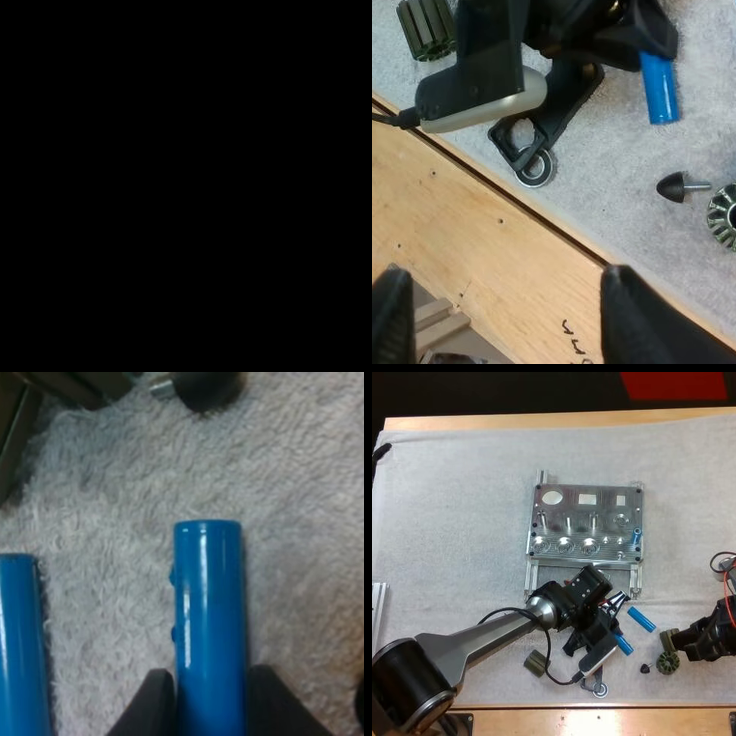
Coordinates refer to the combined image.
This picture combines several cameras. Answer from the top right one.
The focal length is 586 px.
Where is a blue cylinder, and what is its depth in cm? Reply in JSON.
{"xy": [661, 89], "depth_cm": 37.1}
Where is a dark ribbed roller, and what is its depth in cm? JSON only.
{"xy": [427, 25], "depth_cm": 43.4}
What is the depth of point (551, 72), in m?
0.411
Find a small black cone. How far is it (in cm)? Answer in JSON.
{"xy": [676, 186], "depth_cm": 36.5}
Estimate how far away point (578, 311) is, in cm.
40.8
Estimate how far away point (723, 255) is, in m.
0.363
